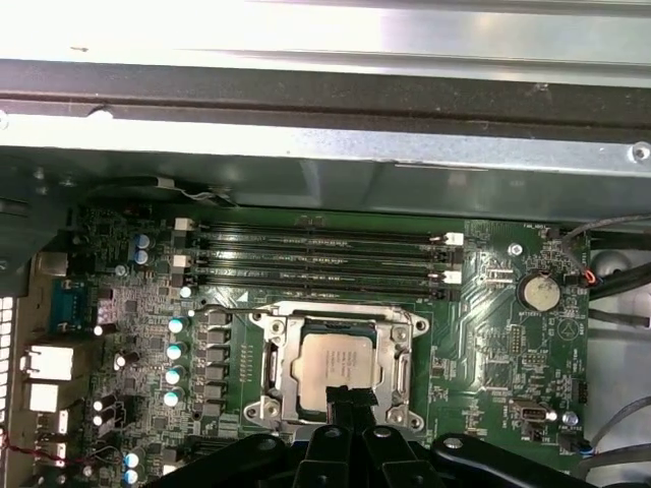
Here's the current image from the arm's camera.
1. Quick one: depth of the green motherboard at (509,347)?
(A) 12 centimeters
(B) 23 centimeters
(B) 23 centimeters
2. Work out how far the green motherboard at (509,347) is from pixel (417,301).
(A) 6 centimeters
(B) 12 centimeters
(A) 6 centimeters
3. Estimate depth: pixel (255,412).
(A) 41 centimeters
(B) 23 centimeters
(B) 23 centimeters
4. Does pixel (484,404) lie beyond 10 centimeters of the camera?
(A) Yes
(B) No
(A) Yes
